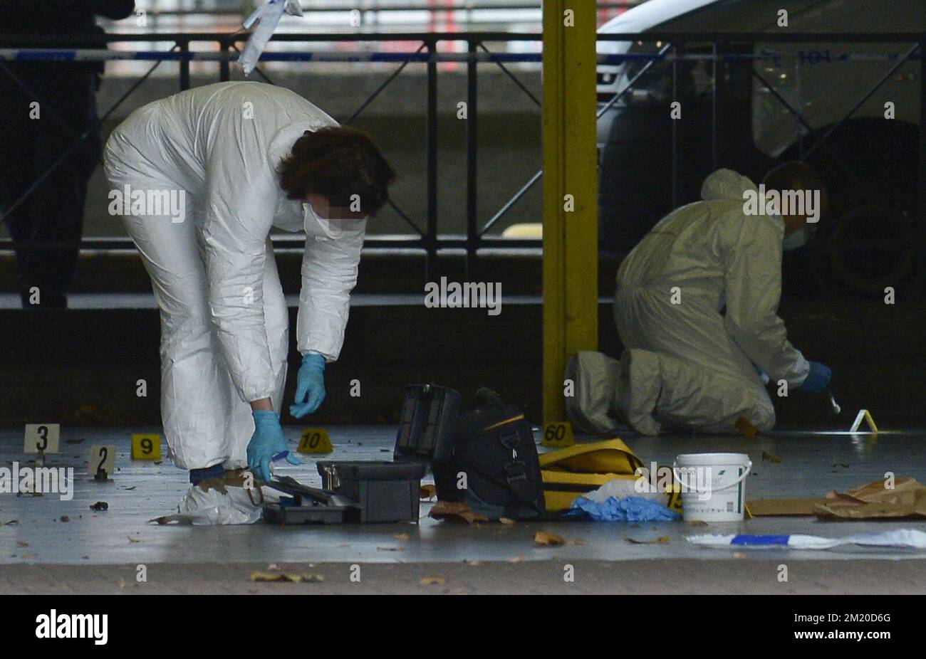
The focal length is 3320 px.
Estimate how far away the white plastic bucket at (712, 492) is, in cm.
916.4
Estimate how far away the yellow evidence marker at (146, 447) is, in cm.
1225.8
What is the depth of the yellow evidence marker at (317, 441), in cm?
1275.0
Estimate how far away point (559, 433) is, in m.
13.195
